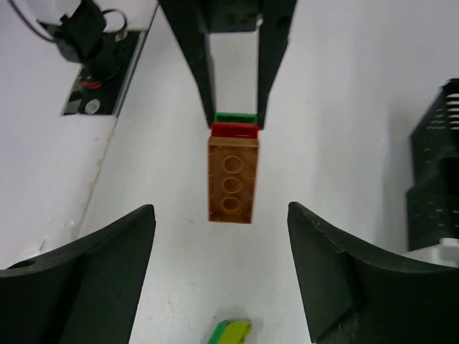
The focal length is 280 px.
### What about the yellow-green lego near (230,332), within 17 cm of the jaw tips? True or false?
False

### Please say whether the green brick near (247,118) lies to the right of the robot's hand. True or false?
True

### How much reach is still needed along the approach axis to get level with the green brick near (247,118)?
The fingertips would come level with the green brick near (247,118) after a forward move of 8.6 cm.

